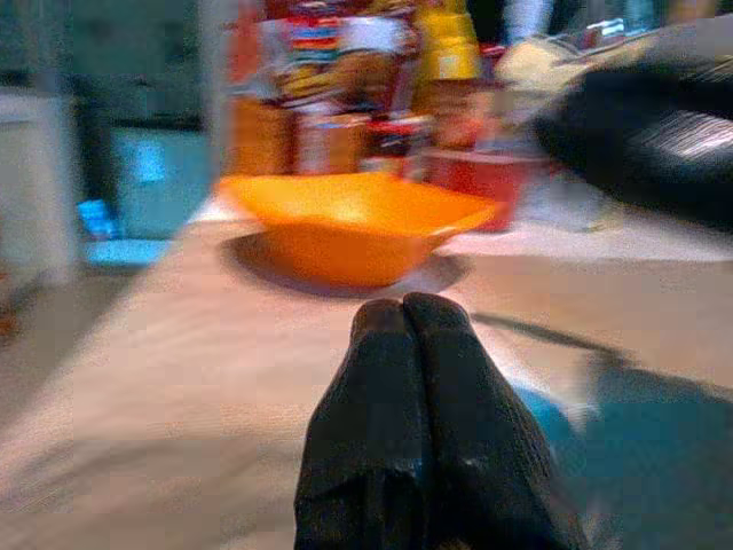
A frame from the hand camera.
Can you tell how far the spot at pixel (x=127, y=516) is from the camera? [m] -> 0.147
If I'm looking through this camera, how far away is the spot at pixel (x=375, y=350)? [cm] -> 7.4
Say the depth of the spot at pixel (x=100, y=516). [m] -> 0.146
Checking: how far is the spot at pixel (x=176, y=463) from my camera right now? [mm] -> 165
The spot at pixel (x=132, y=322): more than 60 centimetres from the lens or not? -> no
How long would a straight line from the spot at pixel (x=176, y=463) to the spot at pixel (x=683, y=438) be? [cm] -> 21.4
